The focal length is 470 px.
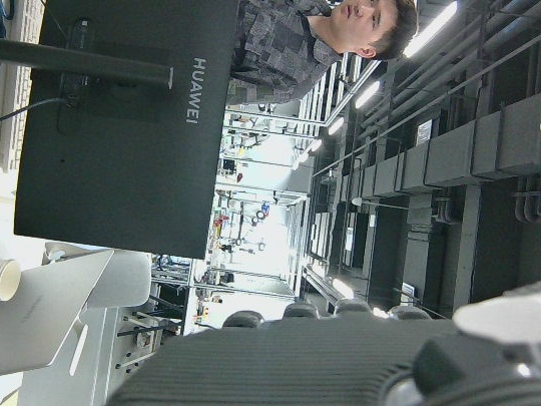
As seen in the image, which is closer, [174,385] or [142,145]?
[174,385]

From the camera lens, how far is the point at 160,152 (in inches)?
28.90

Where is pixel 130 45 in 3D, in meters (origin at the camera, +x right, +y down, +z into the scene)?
(-0.224, -0.252, 0.736)

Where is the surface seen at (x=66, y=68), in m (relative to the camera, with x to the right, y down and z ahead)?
(-0.295, -0.194, 0.662)

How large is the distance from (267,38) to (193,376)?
56.13 inches

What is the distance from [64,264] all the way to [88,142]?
315 mm

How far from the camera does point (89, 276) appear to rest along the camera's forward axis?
2.873ft

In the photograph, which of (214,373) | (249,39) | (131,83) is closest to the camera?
(214,373)

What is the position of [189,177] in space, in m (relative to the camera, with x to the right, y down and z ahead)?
(-0.128, -0.040, 0.735)

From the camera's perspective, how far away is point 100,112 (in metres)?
0.735

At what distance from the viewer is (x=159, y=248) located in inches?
29.19

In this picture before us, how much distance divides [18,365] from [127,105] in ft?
1.498

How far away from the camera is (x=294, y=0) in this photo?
56.59 inches

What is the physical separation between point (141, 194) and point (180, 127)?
0.124 meters

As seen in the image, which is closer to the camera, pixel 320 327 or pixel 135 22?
pixel 320 327

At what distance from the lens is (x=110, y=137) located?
73.5cm

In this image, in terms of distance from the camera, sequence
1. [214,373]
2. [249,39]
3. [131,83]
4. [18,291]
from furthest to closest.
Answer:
1. [249,39]
2. [18,291]
3. [131,83]
4. [214,373]

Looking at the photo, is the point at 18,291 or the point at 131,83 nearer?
the point at 131,83

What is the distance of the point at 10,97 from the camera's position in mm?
759

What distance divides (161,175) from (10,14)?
0.367 metres

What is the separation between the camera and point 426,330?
0.116 metres

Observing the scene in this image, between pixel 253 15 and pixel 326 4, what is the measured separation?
0.245m

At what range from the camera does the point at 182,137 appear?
2.407 feet
